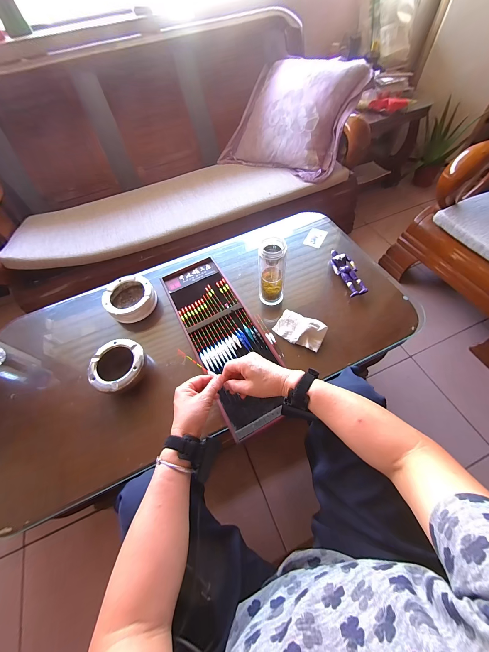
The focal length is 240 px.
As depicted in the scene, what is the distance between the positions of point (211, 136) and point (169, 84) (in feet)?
0.976

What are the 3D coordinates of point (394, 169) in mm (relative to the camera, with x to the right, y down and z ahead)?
(1006, -1054, 1624)

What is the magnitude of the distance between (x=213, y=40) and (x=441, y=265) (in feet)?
5.082

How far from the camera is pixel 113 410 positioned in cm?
57.5

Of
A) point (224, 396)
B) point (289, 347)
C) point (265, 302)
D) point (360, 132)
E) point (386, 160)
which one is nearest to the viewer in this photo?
point (224, 396)

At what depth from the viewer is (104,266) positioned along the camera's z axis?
136.5 cm

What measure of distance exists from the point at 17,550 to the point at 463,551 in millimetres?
1296

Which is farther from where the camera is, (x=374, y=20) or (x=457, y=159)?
(x=374, y=20)

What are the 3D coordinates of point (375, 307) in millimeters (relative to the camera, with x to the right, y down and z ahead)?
(373, -53, 687)

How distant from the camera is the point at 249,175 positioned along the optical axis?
4.187ft

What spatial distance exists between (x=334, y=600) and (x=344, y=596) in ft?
0.038

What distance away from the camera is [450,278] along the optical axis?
105.8 centimetres

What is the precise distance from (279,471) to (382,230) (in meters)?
1.727

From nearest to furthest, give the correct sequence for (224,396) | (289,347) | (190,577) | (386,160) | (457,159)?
(190,577)
(224,396)
(289,347)
(457,159)
(386,160)

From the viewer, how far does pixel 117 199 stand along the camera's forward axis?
123.7 centimetres

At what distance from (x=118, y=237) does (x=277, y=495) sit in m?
1.212

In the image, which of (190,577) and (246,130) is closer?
(190,577)

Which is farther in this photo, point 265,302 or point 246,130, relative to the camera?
point 246,130

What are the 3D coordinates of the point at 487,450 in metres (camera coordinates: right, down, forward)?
(0.869, 0.444, 0.863)

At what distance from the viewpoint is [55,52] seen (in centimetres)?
117.6

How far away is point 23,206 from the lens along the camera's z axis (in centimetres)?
125.4

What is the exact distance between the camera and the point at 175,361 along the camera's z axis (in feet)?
2.083

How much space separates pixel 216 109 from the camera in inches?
54.94
